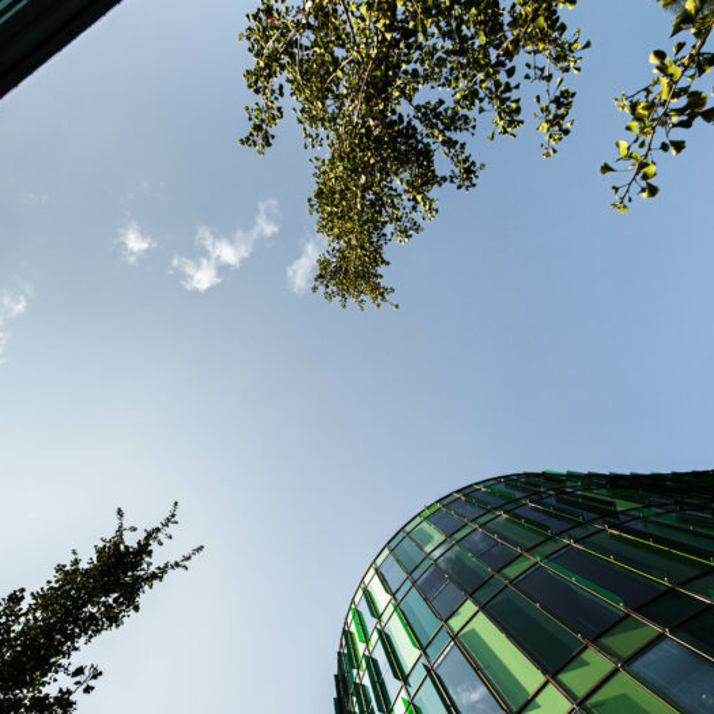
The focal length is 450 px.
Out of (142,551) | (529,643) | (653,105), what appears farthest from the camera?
(142,551)

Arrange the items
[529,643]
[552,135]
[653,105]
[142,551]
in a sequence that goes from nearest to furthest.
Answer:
1. [653,105]
2. [529,643]
3. [552,135]
4. [142,551]

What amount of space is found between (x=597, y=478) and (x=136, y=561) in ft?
50.0

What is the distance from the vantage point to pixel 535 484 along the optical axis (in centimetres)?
1516

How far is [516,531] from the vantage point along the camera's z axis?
11.4 metres

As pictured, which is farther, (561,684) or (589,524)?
(589,524)

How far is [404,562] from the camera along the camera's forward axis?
13.8 meters

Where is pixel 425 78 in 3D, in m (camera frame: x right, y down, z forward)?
(1.51, -6.34, 12.00)

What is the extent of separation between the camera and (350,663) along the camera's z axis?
13.5 m

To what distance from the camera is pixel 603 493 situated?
12.6 meters

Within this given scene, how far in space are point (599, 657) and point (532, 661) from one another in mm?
1128

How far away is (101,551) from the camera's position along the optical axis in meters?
11.2

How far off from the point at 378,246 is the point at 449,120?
4.62 m

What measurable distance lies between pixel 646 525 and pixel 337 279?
1263 cm

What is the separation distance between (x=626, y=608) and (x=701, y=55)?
7327 millimetres

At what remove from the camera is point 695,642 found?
5.89 m

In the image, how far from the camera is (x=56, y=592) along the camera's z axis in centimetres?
946

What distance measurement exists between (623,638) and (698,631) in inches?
36.9

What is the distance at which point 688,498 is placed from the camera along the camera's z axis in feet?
36.7

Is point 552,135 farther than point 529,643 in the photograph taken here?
Yes

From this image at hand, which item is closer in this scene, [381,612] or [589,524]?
[589,524]

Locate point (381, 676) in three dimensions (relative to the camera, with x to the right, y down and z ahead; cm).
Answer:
(62, 857, 1092)

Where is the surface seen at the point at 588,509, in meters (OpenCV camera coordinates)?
(5.74, 3.98, 11.31)
